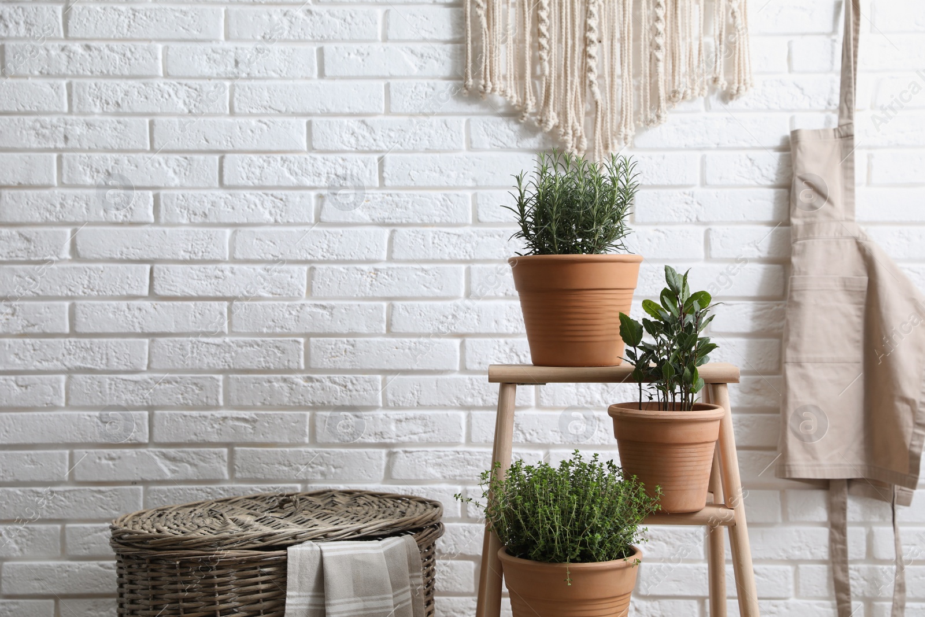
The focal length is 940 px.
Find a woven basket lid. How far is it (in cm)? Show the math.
Position in the image: (274, 521)
Endpoints: (113, 532), (440, 510)
Apparent size = √((440 − 113)² + (532 − 510)²) = 328 px
Actual size ≈ 52.2 cm
Depth = focal length × actual size ÷ apparent size = 940 × 52.2 ÷ 328 = 149.6 cm
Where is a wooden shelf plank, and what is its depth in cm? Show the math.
Position in the image: (596, 374)
Endpoints: (488, 374), (738, 374)
Apparent size = 738 − 488 = 250 px
Actual size ≈ 37.3 cm
Depth = focal length × actual size ÷ apparent size = 940 × 37.3 ÷ 250 = 140.2 cm
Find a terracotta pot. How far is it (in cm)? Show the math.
Position in the image: (576, 306)
Endpoints: (536, 365), (610, 254)
Apparent size = √((610 − 536)² + (365 − 254)²) = 133 px
Actual size ≈ 19.9 cm
Depth = focal length × actual size ÷ apparent size = 940 × 19.9 ÷ 133 = 140.6 cm
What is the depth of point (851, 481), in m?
1.809
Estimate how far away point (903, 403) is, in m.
1.723
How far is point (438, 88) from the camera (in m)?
1.849
